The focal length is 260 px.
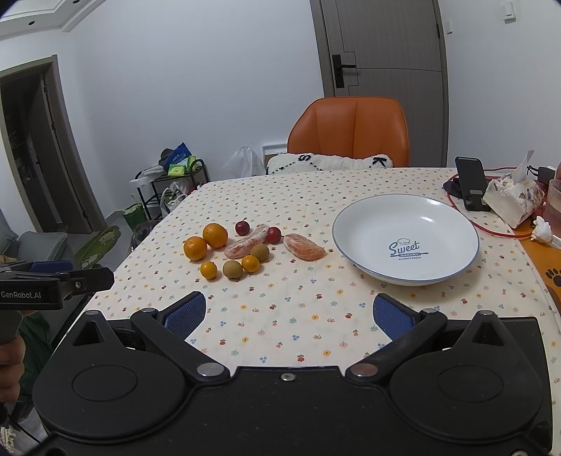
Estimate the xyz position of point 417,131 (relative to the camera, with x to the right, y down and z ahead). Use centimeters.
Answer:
(92.2, -71.8, 160.6)

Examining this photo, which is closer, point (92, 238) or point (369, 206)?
point (369, 206)

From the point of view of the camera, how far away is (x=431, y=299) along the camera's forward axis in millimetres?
266

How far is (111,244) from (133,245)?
0.483 meters

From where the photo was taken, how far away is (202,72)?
1612 millimetres

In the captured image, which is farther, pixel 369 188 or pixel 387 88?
pixel 387 88

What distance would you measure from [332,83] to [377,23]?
55.9 centimetres

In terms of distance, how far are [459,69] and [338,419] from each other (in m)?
1.824

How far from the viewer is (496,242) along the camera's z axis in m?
0.315

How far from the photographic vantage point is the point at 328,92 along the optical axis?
158.0cm

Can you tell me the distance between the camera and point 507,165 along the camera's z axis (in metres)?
0.872

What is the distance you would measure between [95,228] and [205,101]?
192.5 cm

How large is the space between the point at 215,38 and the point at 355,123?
1382mm

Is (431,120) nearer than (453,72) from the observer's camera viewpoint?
No

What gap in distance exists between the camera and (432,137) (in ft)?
5.252

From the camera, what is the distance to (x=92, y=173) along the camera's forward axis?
2.156 m

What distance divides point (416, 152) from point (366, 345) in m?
1.831

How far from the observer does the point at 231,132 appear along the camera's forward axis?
185.7cm

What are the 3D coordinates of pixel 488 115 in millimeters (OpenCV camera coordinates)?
(1032, -602, 956)

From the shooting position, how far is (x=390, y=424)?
0.037 meters

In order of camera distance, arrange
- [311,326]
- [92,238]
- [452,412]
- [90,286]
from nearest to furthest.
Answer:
[452,412]
[90,286]
[311,326]
[92,238]

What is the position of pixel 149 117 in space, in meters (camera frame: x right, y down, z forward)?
(-1.190, -0.981, 1.855)

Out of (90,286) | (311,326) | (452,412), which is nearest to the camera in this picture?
(452,412)
